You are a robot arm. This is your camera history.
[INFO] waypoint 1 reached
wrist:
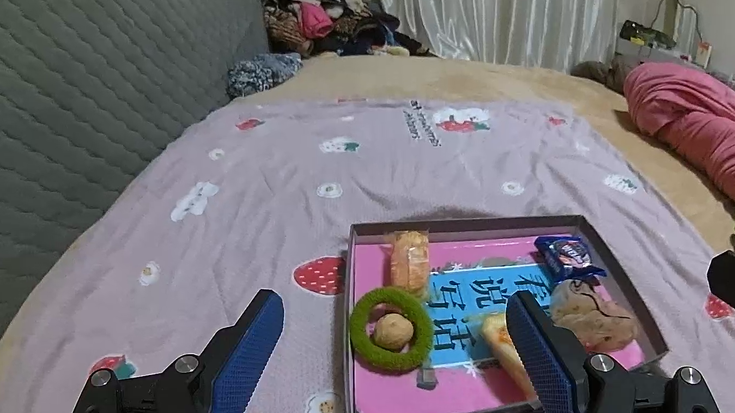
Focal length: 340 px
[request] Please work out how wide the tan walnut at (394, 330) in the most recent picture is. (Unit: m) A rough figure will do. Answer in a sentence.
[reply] The tan walnut at (394, 330) in the most recent picture has a width of 0.03 metres.
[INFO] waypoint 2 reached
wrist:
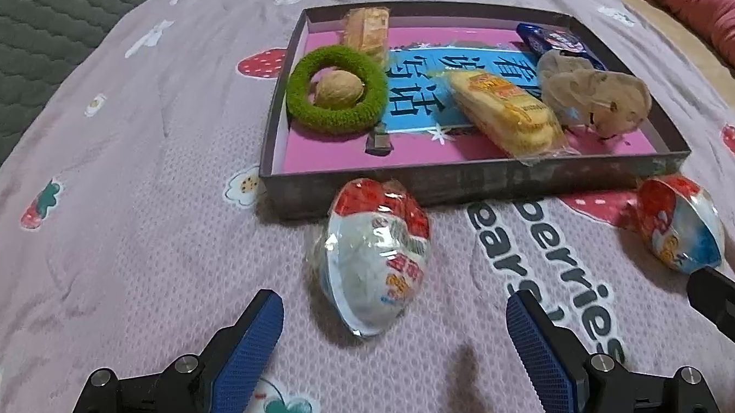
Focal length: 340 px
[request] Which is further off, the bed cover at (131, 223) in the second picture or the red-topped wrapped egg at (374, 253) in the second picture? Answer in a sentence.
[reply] Of the pair the bed cover at (131, 223) in the second picture and the red-topped wrapped egg at (374, 253) in the second picture, the one farther out is the bed cover.
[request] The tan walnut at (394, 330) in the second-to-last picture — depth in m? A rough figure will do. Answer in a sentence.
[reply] The range from the camera to the tan walnut at (394, 330) in the second-to-last picture is 0.27 metres.
